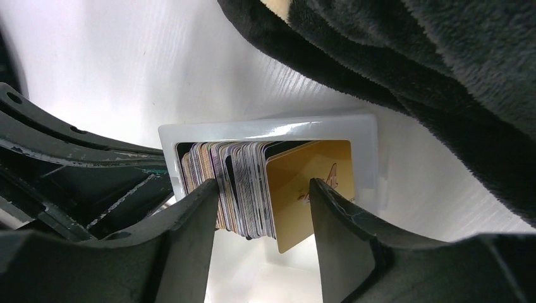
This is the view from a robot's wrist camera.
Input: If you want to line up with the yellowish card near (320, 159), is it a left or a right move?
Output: right
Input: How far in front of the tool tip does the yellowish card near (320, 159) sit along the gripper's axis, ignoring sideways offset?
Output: 0.9 cm
